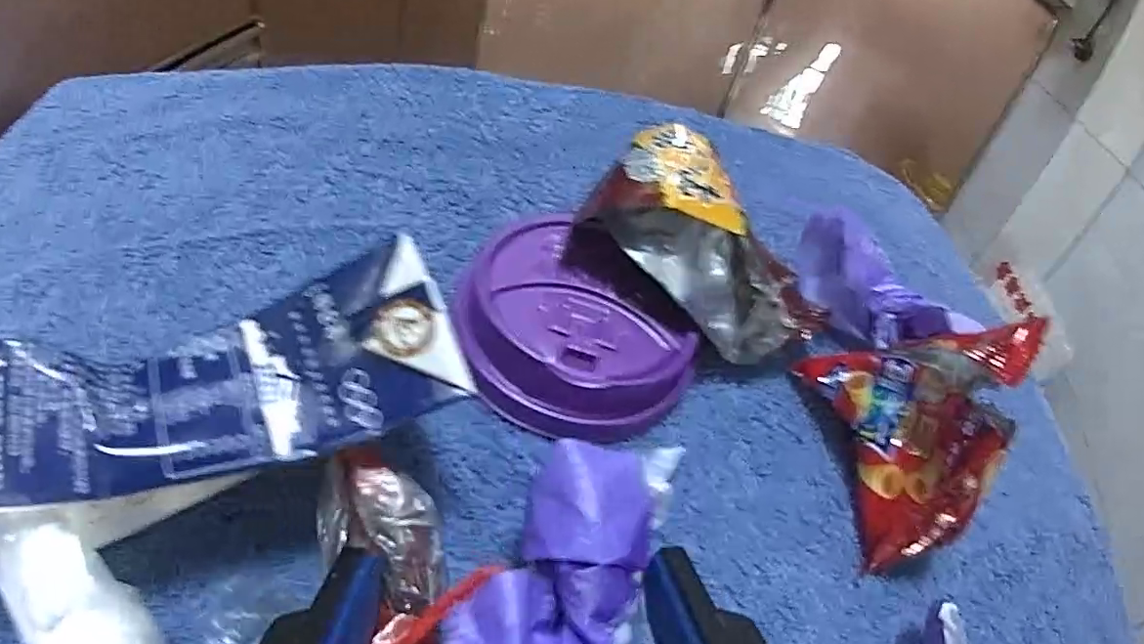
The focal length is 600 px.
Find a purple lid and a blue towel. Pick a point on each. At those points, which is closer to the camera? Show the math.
Purple lid: at (572, 341), depth ~ 16.9 cm
Blue towel: at (139, 209), depth ~ 19.6 cm
Compare the depths: 16.9 < 19.6
Closer to the camera: purple lid
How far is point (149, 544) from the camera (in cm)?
13.0
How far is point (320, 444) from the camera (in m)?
0.121
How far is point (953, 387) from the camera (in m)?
0.147
